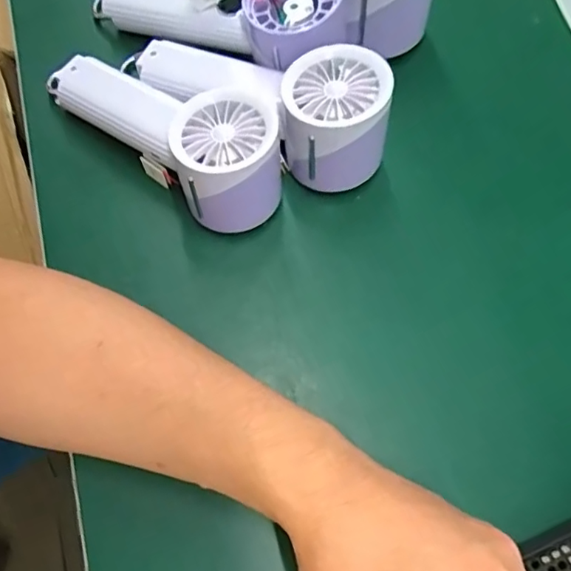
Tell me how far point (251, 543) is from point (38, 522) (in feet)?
0.73

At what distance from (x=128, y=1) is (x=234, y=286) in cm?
22.5

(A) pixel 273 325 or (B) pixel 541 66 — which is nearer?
(A) pixel 273 325

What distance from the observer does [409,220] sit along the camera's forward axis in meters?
0.36

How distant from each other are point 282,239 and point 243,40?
0.14 m

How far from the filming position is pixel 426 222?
36.3 centimetres

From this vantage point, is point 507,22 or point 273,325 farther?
point 507,22

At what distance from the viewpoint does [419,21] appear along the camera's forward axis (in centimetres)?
39.7

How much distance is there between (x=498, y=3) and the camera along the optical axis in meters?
0.44

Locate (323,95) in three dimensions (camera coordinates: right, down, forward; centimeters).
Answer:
(2.0, -10.9, 33.4)

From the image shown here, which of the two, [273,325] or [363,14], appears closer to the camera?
[273,325]

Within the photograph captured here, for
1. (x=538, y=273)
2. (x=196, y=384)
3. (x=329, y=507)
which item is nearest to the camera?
(x=329, y=507)

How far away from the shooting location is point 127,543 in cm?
29.0

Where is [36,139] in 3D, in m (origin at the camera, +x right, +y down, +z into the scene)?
(-0.187, -0.108, 0.403)

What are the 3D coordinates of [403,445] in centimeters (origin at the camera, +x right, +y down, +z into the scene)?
(7.3, 10.2, 34.7)

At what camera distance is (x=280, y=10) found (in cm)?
37.3

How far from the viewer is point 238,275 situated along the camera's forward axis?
1.149 ft

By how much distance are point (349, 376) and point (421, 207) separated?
11.7cm

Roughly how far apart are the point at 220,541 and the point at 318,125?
0.794ft

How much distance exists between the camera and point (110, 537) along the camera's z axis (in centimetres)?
29.0

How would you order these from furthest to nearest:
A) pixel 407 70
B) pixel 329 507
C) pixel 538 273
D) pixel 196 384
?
pixel 407 70, pixel 538 273, pixel 196 384, pixel 329 507

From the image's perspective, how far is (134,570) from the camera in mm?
285

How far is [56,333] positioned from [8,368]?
3.2cm
